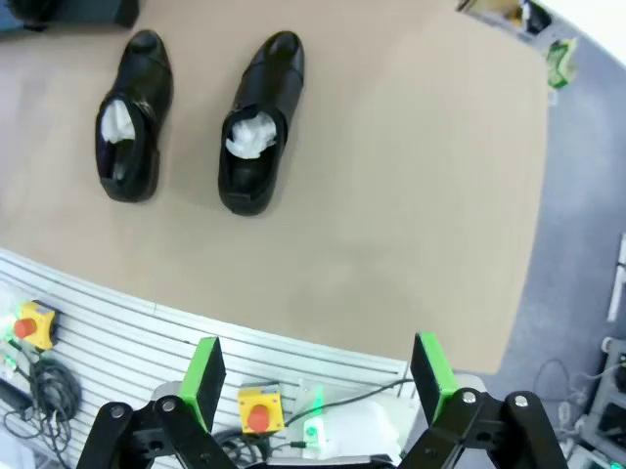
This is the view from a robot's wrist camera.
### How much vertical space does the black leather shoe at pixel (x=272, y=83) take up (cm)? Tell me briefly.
It stands 9.3 cm high.

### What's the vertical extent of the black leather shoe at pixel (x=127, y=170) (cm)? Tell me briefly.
It stands 8.9 cm high.

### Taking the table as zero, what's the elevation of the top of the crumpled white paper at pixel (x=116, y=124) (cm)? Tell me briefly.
Its top is 9.3 cm up.

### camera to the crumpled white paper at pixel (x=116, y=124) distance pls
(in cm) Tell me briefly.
It's 38.8 cm away.

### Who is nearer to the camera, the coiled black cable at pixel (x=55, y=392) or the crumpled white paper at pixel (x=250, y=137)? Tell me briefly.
That's the crumpled white paper.

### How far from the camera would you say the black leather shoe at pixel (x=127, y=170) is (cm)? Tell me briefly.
It's 39.1 cm away.

